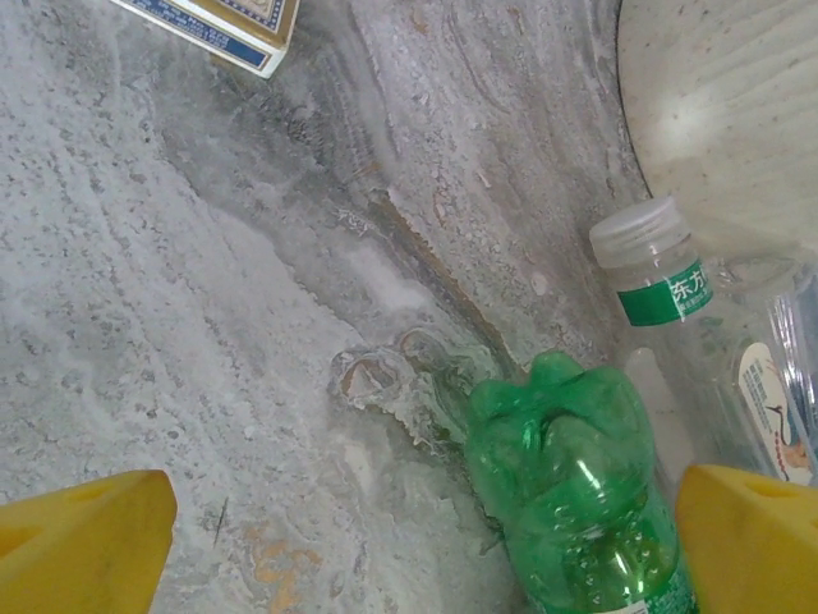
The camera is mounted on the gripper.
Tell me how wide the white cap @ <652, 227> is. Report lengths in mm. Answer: About 26 mm
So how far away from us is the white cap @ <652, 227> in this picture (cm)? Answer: About 21.3 cm
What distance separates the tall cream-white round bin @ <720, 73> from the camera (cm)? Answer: About 23.6 cm
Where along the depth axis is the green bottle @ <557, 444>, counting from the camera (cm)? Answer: About 15.6 cm
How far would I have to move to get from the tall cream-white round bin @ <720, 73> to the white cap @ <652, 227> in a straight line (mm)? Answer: About 92 mm
